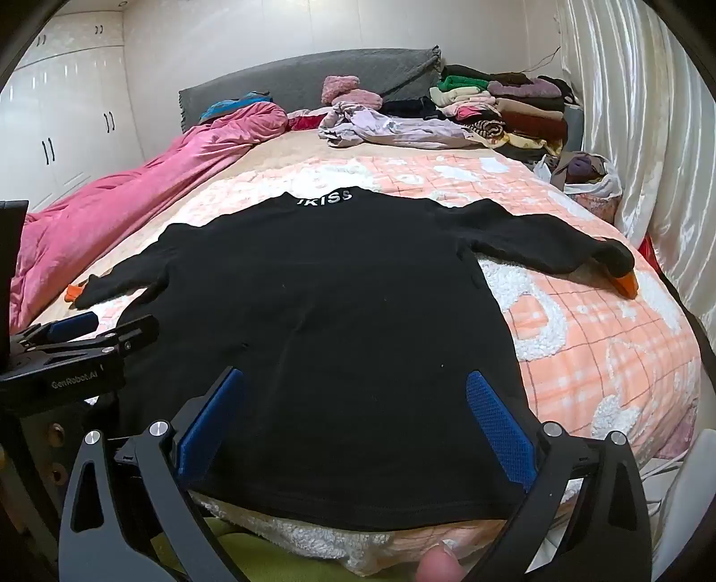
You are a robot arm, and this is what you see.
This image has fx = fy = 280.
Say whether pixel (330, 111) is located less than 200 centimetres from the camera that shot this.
yes
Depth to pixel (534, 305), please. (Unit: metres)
approx. 0.241 metres
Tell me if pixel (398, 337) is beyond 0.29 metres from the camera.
no
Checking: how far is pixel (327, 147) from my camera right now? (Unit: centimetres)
approx. 94.2 centimetres
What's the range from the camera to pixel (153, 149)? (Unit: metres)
approx. 1.934 metres
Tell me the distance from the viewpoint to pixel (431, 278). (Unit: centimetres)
approx. 27.9 centimetres
